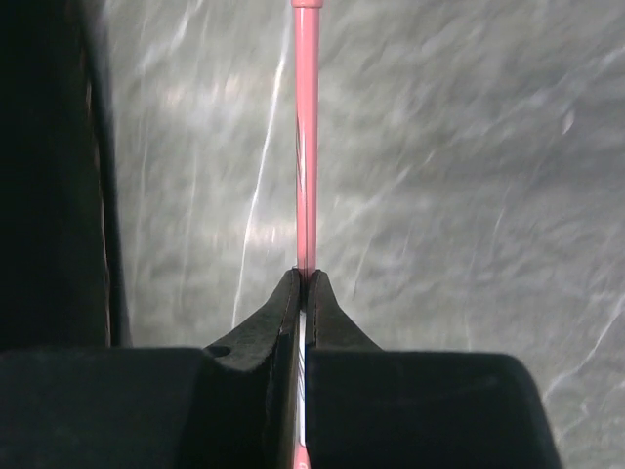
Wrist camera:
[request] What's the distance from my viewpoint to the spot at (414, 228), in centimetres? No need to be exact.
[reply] 23
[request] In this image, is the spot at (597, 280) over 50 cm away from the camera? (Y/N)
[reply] N
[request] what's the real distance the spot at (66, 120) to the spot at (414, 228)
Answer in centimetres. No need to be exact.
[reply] 22
